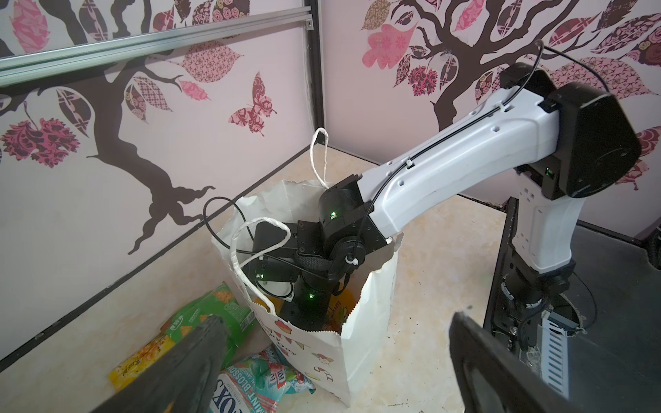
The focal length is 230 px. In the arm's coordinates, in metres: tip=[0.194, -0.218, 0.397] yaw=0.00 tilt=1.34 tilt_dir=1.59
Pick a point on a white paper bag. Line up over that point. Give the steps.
White paper bag: at (336, 359)
Where the gripper would land: below the picture
Offset right in the picture ≈ -0.006 m
Offset up in the picture ≈ 0.043 m
Picture right, in the arm's axes = (cos(yaw), sin(yaw)) = (cos(0.00), sin(0.00)) = (1.000, 0.000)
Picture up, in the arm's axes = (-sin(yaw), cos(yaw)) = (0.000, 1.000)
Move = offset right · picture right + offset up · picture up = -0.006 · (1.000, 0.000) + 0.043 · (0.000, 1.000) = (-0.006, 0.043) m
Goal = tip + move = (0.194, -0.218) + (-0.006, 0.043) = (0.188, -0.175) m
Length of the move = √((-0.006)² + 0.043²) = 0.043 m
Lined up to begin with (within 0.02 m)? 0.043 ≥ 0.02, so no
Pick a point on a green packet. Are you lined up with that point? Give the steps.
Green packet: at (217, 303)
Where the gripper would land: below the picture
Offset right in the picture ≈ -0.242 m
Offset up in the picture ≈ 0.181 m
Picture right, in the arm's axes = (cos(yaw), sin(yaw)) = (cos(0.00), sin(0.00)) = (1.000, 0.000)
Picture up, in the arm's axes = (-sin(yaw), cos(yaw)) = (0.000, 1.000)
Move = offset right · picture right + offset up · picture up = -0.242 · (1.000, 0.000) + 0.181 · (0.000, 1.000) = (-0.242, 0.181) m
Goal = tip + move = (0.194, -0.218) + (-0.242, 0.181) = (-0.048, -0.037) m
Length of the move = √((-0.242)² + 0.181²) = 0.302 m
Lined up (within 0.02 m)? 0.302 ≥ 0.02, so no
